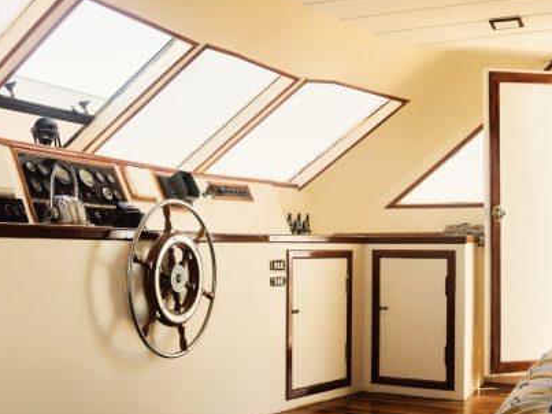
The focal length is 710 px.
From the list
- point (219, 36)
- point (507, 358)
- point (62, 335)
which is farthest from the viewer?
point (507, 358)

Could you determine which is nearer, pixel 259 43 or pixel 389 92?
pixel 259 43

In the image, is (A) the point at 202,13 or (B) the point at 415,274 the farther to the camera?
(B) the point at 415,274

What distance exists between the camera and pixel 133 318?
2637 mm

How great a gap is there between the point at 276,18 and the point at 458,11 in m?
0.93

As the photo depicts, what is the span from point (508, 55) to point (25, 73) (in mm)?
3006

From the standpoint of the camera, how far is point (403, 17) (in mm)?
3749

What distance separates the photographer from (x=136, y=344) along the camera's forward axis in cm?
274

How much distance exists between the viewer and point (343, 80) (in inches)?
172

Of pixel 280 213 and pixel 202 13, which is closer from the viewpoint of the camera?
pixel 202 13

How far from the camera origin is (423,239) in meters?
4.40

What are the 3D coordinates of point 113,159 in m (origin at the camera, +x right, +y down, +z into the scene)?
(-0.81, -0.23, 3.52)

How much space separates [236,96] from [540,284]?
7.22 ft

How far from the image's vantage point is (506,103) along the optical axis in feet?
14.6

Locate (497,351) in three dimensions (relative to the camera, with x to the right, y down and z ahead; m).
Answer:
(1.36, 0.89, 4.42)

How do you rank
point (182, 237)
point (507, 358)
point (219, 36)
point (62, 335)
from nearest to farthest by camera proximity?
point (62, 335) < point (182, 237) < point (219, 36) < point (507, 358)

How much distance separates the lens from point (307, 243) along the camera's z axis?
4.08m

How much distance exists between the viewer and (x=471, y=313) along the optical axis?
177 inches

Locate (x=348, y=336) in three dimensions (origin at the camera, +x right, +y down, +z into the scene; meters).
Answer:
(0.45, 0.80, 4.43)

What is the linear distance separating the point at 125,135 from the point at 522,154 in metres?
2.43

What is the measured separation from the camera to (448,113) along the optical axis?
15.9 feet

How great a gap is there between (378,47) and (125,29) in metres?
1.60

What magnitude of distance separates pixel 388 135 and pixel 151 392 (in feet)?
9.36
